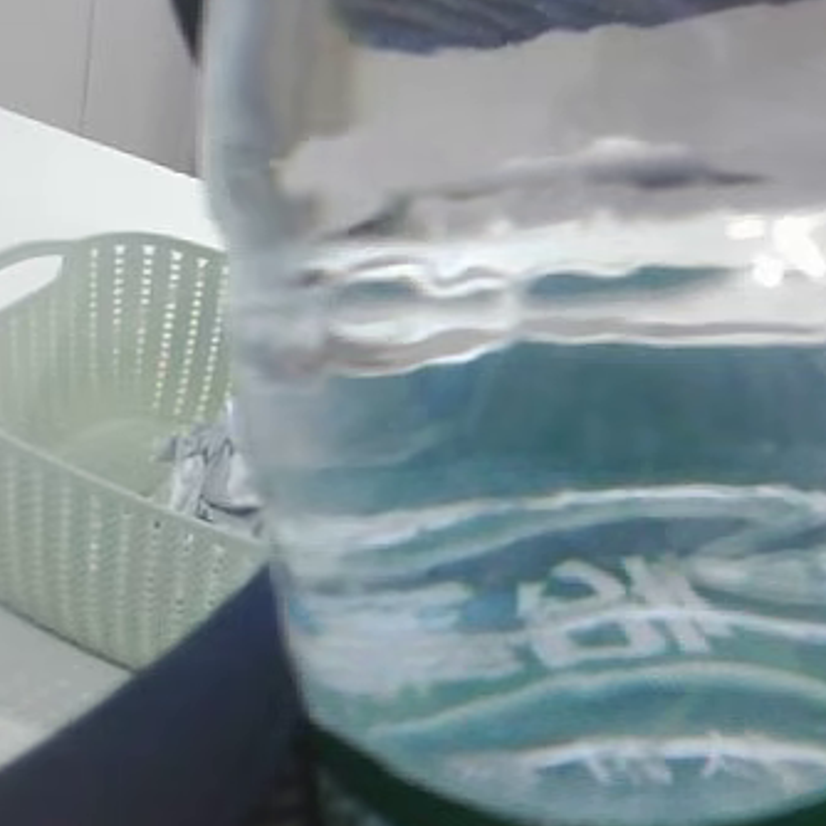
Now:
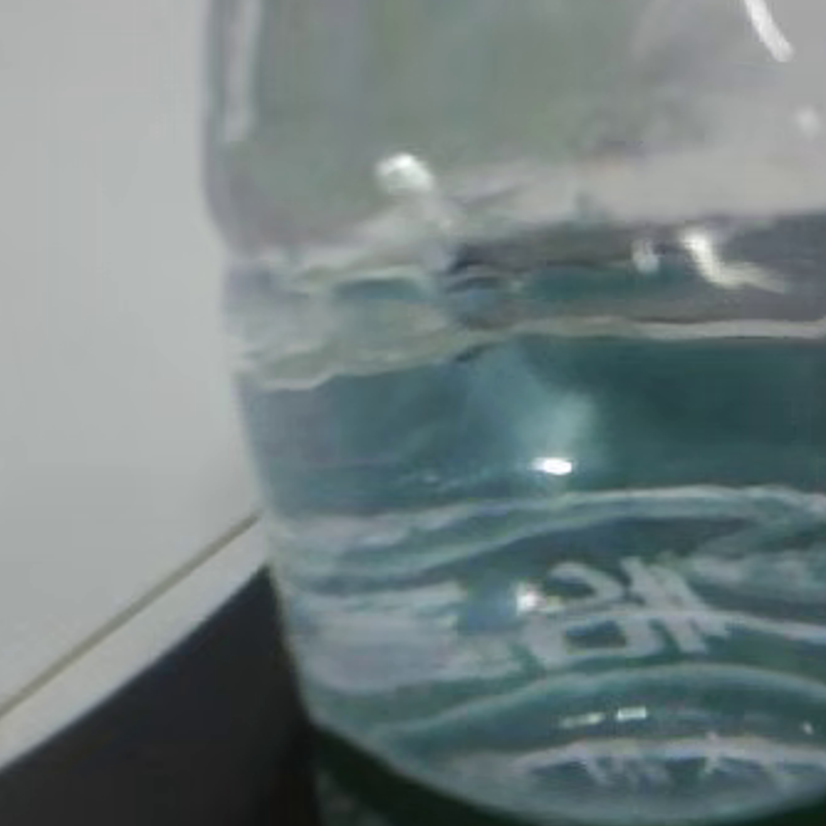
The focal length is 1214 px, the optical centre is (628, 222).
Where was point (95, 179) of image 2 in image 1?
out of view
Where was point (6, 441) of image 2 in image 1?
out of view
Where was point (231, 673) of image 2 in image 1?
on the gripper
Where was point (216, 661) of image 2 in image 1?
on the gripper
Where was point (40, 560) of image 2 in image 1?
out of view
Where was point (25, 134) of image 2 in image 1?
out of view
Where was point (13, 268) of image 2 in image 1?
out of view
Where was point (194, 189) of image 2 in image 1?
out of view
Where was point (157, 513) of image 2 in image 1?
out of view
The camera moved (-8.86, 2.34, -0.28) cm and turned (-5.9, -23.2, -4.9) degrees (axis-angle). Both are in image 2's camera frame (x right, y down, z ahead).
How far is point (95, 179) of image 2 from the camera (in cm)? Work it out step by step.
In image 1: out of view, so can't triangulate
Depth ≈ 63.8 cm
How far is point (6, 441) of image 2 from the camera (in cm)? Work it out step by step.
In image 1: out of view, so can't triangulate
Depth ≈ 49.5 cm
